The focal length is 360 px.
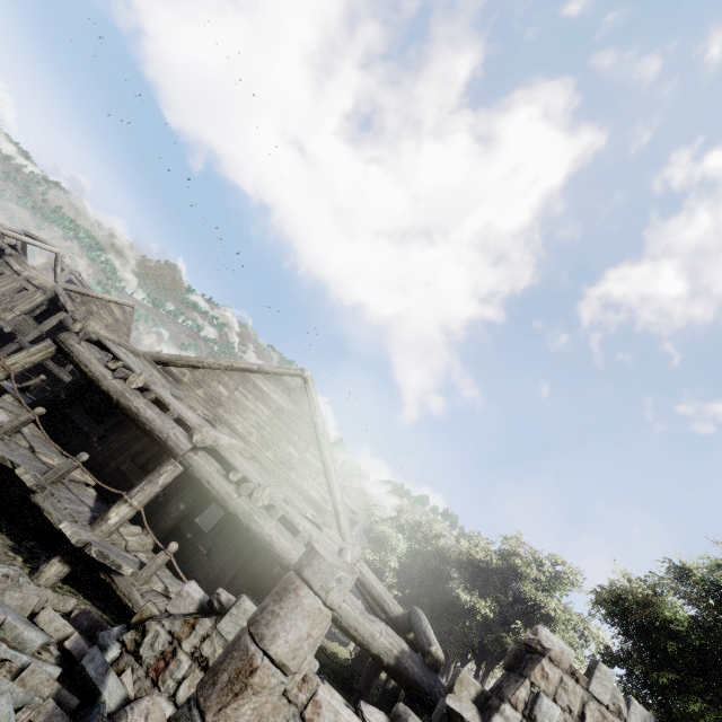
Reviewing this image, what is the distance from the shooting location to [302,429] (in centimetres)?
1102

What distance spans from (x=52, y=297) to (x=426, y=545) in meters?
26.1

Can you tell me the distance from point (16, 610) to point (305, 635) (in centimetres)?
393

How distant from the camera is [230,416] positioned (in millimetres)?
10977

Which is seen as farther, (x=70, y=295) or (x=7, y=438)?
(x=70, y=295)

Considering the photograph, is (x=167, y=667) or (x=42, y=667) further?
(x=167, y=667)

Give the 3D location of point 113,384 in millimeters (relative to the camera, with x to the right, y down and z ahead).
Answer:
(-5755, 538, 8391)

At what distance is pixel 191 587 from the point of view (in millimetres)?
5266

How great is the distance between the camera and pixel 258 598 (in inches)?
786

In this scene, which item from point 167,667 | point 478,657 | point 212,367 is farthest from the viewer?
point 478,657

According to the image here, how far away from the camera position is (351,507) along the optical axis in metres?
28.7

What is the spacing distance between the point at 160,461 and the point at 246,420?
343cm

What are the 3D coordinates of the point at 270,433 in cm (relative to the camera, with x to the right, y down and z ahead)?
(-273, 219, 1085)

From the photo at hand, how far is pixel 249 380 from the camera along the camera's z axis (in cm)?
1161

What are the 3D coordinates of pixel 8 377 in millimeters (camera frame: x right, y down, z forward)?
(-8049, 373, 8242)

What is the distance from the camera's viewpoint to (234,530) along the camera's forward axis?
30.6 ft

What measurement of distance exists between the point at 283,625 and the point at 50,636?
11.1ft

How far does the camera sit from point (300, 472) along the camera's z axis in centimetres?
1041

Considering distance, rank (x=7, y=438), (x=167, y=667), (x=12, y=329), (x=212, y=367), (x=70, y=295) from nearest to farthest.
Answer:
(x=167, y=667) → (x=7, y=438) → (x=212, y=367) → (x=12, y=329) → (x=70, y=295)

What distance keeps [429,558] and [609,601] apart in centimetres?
1310

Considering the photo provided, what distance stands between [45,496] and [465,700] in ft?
26.3

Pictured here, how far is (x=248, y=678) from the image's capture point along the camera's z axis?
8.36 feet

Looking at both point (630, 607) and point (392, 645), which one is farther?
point (630, 607)
